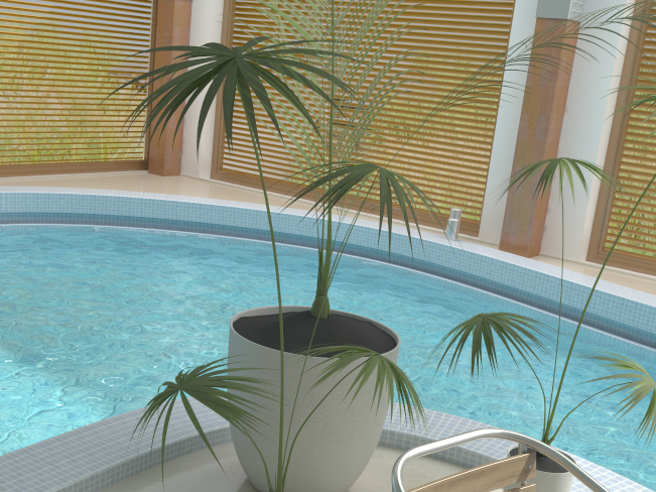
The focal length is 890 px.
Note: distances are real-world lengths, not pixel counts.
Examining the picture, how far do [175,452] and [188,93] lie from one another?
198 centimetres

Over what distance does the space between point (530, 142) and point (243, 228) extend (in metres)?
3.03

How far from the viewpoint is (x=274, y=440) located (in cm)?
321

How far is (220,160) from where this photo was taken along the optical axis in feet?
38.0

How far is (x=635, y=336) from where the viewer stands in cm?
719

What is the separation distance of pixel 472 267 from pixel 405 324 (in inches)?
64.0

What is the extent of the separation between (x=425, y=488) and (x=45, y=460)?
1.75 meters

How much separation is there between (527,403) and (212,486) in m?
2.66

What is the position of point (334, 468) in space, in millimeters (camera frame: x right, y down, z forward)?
(22, 821, 3267)

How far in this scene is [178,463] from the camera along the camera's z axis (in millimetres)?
3593

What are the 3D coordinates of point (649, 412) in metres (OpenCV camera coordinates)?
(1.03, 0.54, 2.92)

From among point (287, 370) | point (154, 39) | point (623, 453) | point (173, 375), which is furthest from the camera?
point (154, 39)

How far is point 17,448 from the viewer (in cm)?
410

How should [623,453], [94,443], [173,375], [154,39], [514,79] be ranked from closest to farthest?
[94,443]
[623,453]
[173,375]
[514,79]
[154,39]

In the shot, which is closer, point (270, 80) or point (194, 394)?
point (270, 80)

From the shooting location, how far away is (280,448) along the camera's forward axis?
2575 mm

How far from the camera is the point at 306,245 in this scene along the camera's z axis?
30.8ft

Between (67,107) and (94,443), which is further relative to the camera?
(67,107)

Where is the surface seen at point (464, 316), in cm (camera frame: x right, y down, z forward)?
(111, 57, 735)

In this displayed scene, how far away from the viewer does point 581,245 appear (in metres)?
8.69

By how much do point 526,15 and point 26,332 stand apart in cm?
562

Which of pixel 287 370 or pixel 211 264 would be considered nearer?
pixel 287 370

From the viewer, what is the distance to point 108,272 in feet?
24.4
